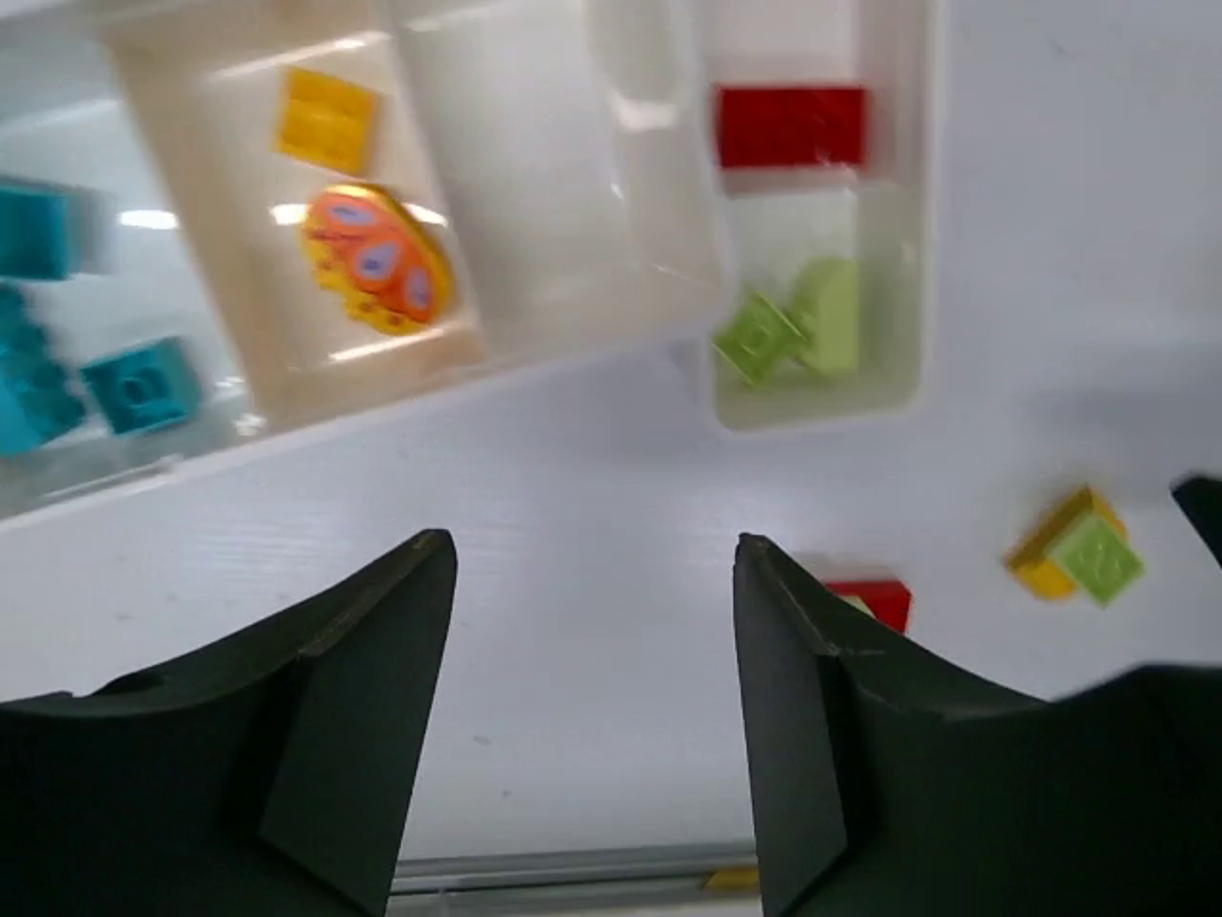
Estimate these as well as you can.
1. What distance is the yellow brick near (327, 119) from the camera at?
Options: 57.1 cm | 14.0 cm | 28.3 cm
28.3 cm
2. How wide do my fingers need to spread to hold the yellow brick near (327, 119)?
Options: 3.6 cm | 2.2 cm
3.6 cm
3. Tell me how far into the scene the wide container near (516, 230) sits, measured from the camera.
Options: 21.5 cm | 32.7 cm
32.7 cm
